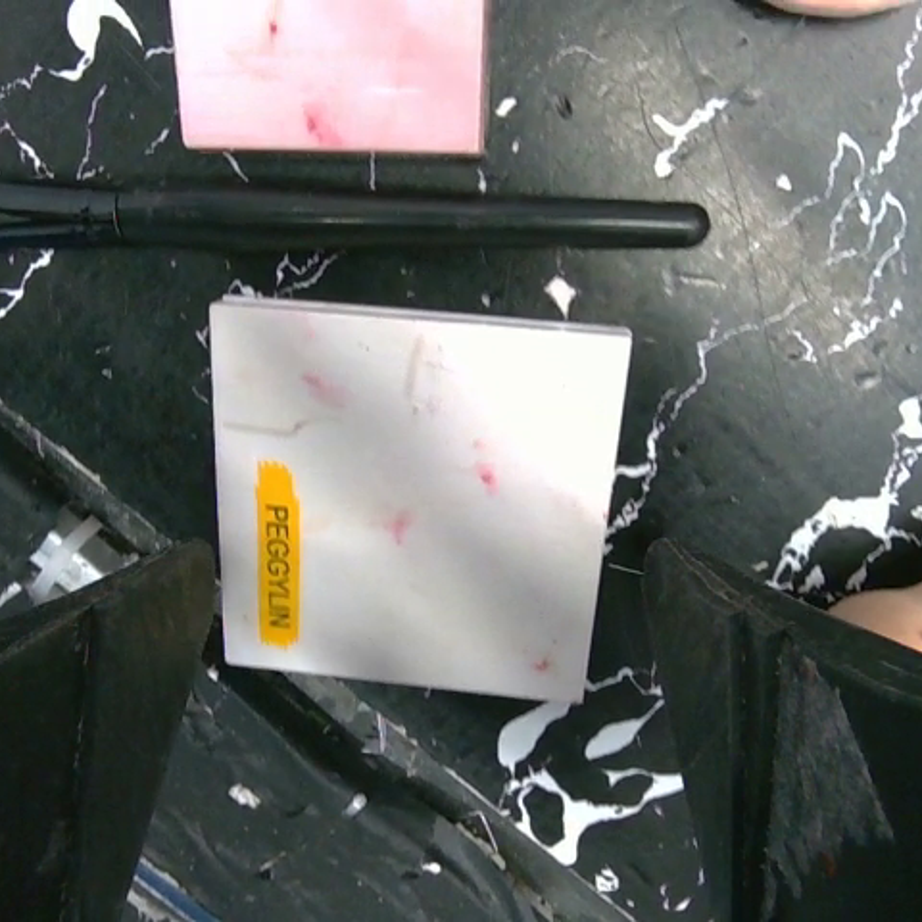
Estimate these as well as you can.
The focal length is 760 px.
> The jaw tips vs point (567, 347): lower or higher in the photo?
lower
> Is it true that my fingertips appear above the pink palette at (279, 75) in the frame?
nope
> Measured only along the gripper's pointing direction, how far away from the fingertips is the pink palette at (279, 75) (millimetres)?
47
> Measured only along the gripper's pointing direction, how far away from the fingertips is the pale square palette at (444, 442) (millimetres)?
10
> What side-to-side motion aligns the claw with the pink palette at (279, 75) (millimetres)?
23 to the left
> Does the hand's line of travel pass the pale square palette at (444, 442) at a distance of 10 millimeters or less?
nope
